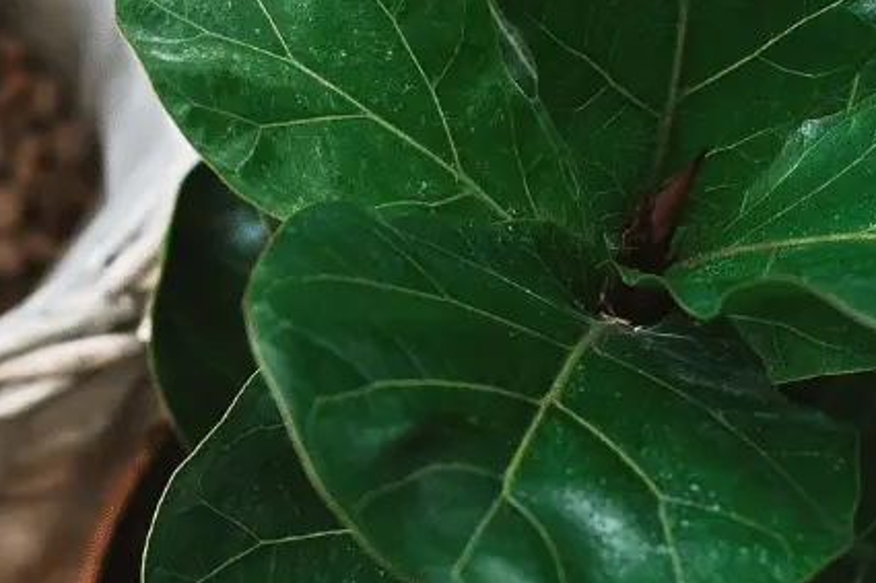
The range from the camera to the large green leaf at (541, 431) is 577 mm.
